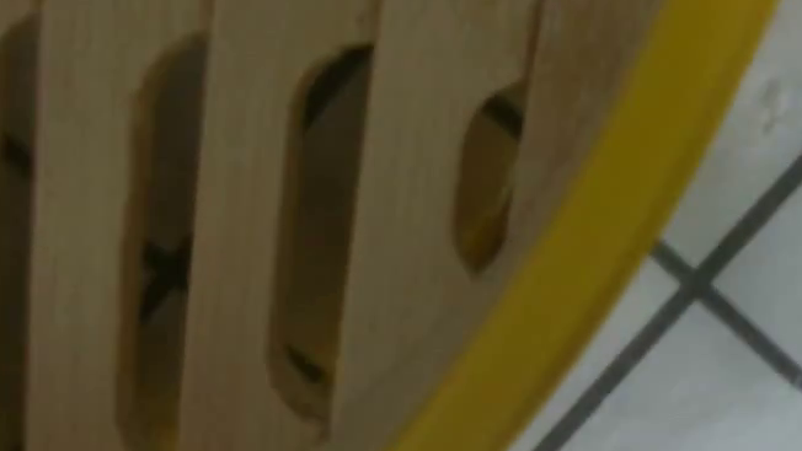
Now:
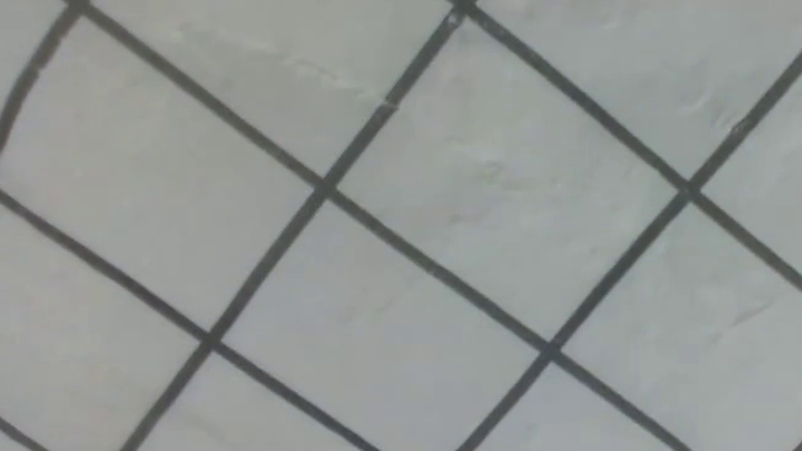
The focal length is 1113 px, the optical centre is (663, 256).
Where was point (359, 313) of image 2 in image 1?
out of view
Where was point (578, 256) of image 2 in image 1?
out of view
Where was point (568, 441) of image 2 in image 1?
out of view
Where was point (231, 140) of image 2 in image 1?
out of view
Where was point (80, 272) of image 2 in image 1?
out of view
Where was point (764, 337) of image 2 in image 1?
out of view
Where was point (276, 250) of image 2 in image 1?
out of view
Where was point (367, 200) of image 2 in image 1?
out of view
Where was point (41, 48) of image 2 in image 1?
out of view
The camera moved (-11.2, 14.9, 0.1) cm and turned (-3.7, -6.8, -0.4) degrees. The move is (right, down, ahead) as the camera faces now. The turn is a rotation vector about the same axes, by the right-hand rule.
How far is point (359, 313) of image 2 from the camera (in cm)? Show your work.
In image 1: out of view, so can't triangulate
Depth by eye: about 20.1 cm
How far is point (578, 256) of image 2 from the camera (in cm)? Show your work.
In image 1: out of view, so can't triangulate
Depth by eye: about 19.6 cm
